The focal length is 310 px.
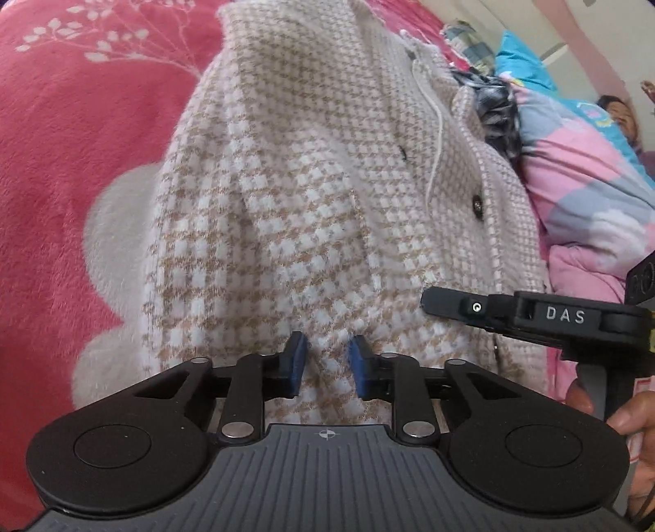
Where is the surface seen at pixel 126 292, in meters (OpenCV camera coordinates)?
(-0.100, 0.011, 0.127)

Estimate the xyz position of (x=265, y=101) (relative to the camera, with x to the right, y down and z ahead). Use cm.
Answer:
(-4.2, -10.8, 17.2)

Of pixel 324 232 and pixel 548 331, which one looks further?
pixel 324 232

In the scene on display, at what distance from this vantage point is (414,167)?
0.273m

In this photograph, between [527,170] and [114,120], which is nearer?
[114,120]

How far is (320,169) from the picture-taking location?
0.173 m

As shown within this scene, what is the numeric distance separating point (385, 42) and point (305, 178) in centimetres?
30.5

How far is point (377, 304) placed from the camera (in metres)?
0.166

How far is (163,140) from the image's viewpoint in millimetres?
157

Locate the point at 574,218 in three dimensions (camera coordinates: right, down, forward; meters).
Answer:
(0.443, -0.092, 0.416)

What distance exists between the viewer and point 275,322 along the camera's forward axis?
0.146 metres

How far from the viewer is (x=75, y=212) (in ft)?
0.384

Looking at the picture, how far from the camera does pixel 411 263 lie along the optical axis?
191 mm

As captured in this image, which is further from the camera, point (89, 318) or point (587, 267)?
point (587, 267)

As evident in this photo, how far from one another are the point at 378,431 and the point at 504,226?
366mm

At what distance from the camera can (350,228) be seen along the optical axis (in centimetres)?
16.9

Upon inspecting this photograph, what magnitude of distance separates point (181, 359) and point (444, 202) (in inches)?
10.14

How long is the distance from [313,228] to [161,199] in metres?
0.084

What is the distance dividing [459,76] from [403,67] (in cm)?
25.8

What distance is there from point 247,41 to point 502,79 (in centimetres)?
67.1

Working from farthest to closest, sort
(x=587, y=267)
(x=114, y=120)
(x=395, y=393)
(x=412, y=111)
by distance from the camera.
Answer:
(x=587, y=267), (x=412, y=111), (x=114, y=120), (x=395, y=393)

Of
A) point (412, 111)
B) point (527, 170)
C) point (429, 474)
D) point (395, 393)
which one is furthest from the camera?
point (527, 170)

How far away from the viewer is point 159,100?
161mm
